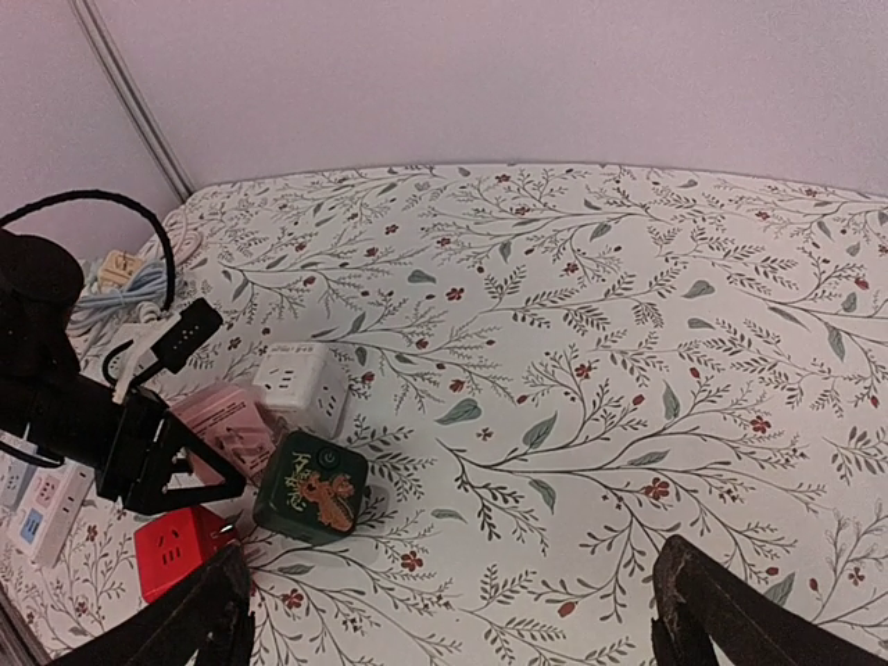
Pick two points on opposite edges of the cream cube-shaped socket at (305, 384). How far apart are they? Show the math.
Physical size ≈ 7.1 cm
Endpoints: (258, 370), (345, 397)
Apparent size = √((345 − 258)² + (397 − 370)²) = 91 px
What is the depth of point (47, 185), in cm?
55.2
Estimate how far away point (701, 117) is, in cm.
42.6
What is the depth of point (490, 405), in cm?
34.3
